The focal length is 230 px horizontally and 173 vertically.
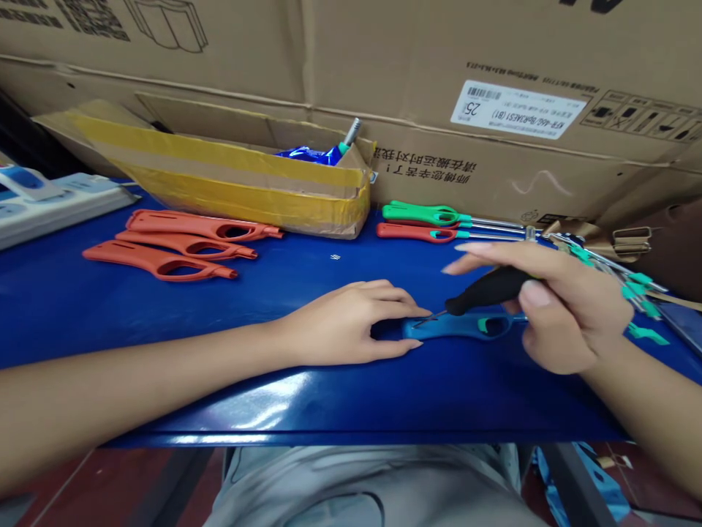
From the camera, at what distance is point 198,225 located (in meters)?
0.32

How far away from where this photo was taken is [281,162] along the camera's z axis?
240mm

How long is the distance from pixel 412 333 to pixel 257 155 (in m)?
0.27

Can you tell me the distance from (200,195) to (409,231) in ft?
0.90

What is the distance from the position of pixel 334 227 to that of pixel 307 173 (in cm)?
9.4

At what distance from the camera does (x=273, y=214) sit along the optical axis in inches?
12.34

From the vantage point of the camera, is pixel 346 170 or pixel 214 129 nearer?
pixel 346 170

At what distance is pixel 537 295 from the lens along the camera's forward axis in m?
0.10

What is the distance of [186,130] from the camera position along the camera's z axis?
1.130ft

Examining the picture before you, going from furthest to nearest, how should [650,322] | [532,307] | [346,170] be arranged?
[650,322], [346,170], [532,307]

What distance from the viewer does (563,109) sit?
232 millimetres

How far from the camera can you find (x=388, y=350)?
20.6 centimetres

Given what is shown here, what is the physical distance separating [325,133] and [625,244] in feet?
1.67

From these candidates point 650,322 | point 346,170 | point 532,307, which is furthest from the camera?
point 650,322

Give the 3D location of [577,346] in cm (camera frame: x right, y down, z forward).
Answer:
(11.5, 5.6, 10.1)

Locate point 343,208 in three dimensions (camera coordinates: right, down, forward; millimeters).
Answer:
(-7, -87, 283)

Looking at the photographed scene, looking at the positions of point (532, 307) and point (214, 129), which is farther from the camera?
point (214, 129)

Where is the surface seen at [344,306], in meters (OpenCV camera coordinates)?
(-0.003, 0.049, 0.201)

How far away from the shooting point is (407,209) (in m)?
0.37

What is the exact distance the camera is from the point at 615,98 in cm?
21.3

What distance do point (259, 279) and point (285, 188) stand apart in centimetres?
14.0

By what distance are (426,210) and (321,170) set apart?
0.21 m

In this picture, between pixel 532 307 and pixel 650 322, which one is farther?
pixel 650 322
